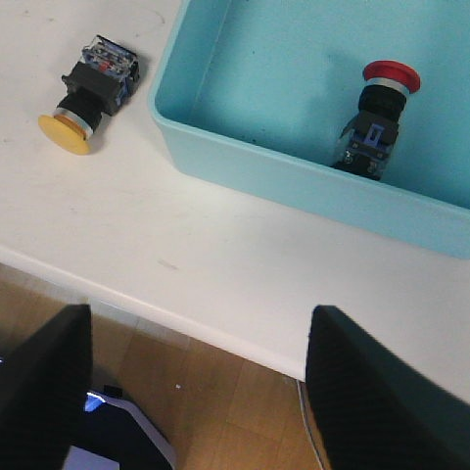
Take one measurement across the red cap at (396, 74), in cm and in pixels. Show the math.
True span ≈ 3.6 cm
Endpoints: (367, 66), (420, 82)
Span in the image = √((420 − 367)² + (82 − 66)²) = 55 px
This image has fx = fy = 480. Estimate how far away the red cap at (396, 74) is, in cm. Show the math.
Distance = focal length × true span ÷ span in the image = 480 × 3.6 ÷ 55 = 31.4 cm
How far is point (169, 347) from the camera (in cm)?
107.8
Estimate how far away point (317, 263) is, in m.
0.332
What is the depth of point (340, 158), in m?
0.316
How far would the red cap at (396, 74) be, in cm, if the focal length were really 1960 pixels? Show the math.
Distance = focal length × true span ÷ span in the image = 1960 × 3.6 ÷ 55 = 128.3 cm
